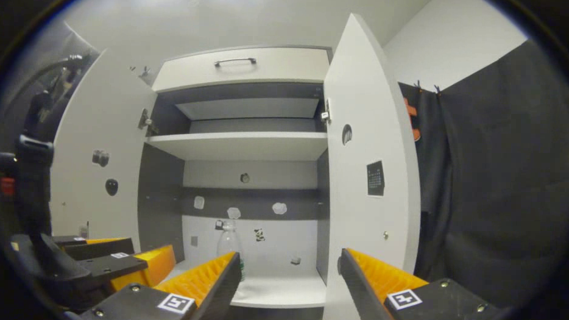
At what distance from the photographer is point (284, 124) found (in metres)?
0.71

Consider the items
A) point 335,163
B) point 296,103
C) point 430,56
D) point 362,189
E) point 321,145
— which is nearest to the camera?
point 362,189

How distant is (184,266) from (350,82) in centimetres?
76.1

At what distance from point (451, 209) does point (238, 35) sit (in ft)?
6.76

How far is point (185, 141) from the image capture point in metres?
0.43

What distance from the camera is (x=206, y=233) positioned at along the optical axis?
640 millimetres

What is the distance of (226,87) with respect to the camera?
45.4cm

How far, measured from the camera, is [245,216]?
0.67 m

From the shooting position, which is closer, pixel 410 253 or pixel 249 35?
pixel 410 253

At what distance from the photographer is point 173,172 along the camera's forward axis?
590 mm

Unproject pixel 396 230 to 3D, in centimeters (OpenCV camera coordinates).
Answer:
(10.7, 7.5, 15.3)

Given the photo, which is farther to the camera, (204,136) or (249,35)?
(249,35)

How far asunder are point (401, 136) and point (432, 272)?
1095 millimetres

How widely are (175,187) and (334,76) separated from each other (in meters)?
0.61

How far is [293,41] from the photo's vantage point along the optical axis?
1.47 metres

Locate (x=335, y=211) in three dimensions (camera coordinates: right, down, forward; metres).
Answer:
(0.104, 0.117, 0.369)

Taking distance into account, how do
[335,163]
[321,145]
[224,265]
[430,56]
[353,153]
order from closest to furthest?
[224,265] < [353,153] < [335,163] < [321,145] < [430,56]

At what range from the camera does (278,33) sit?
1.38 m

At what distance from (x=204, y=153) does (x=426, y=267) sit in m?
1.18

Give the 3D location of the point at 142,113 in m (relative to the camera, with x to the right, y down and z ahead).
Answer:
(-0.355, -0.140, 0.381)

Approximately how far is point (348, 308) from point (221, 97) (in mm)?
632

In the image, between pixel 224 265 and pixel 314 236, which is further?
pixel 314 236

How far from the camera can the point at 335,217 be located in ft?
1.21
